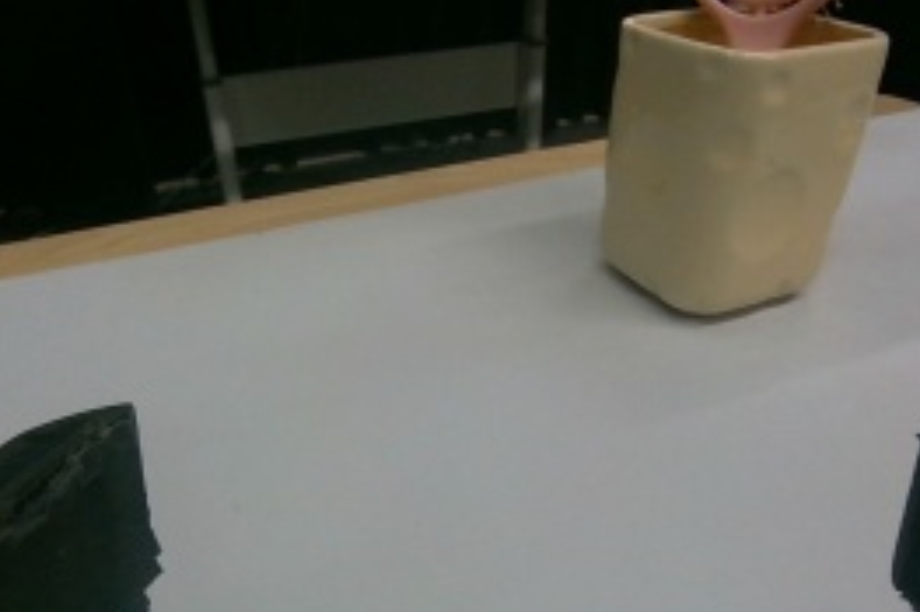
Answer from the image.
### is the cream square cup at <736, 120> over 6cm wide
Yes

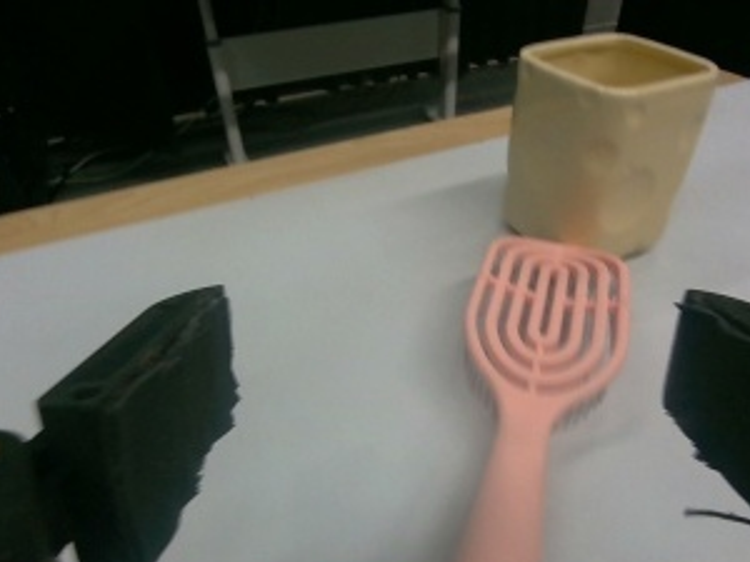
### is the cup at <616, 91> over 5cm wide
Yes

